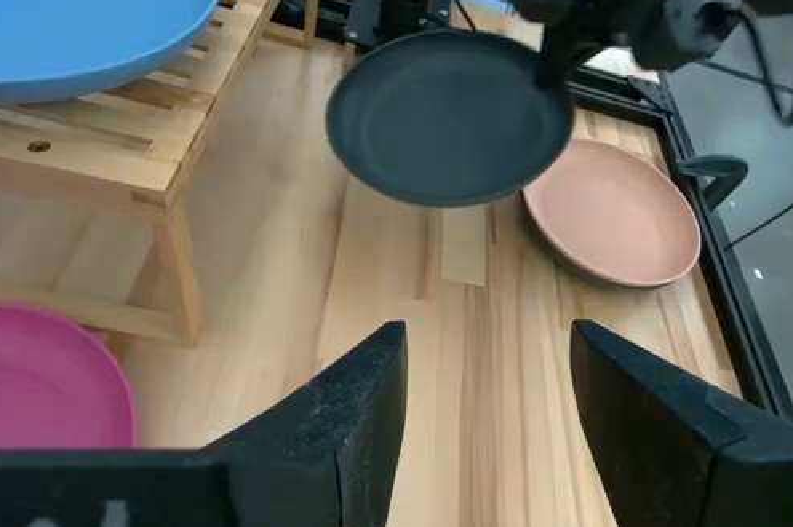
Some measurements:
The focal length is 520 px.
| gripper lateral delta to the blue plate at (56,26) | Left 0.208 meters |
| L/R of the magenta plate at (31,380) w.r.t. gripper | Left |
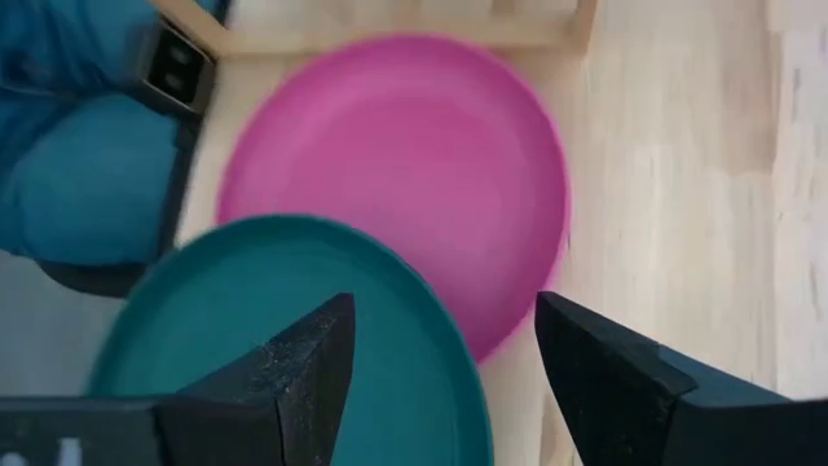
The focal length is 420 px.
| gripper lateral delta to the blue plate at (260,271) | Left 0.085 meters |
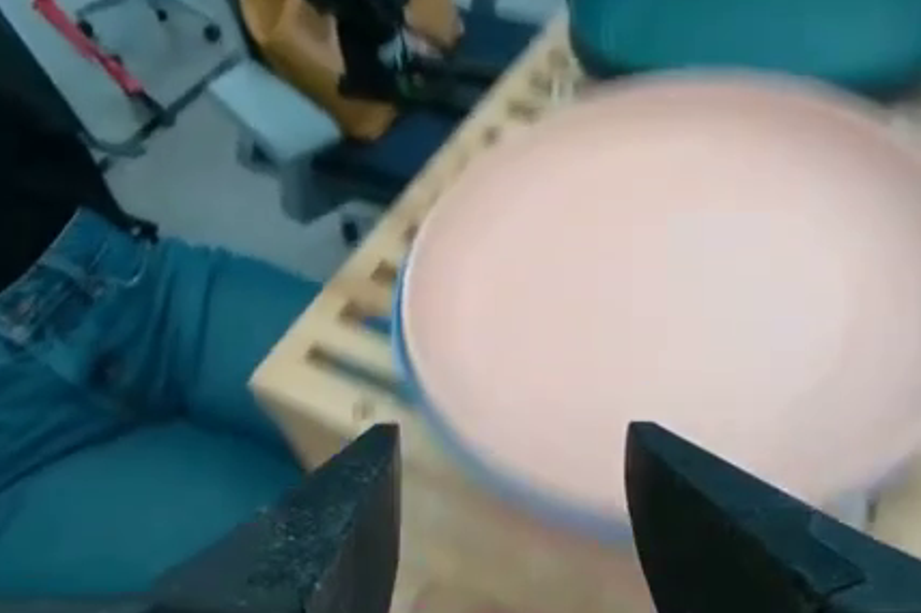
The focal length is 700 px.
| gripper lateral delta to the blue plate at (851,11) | Right 0.190 meters |
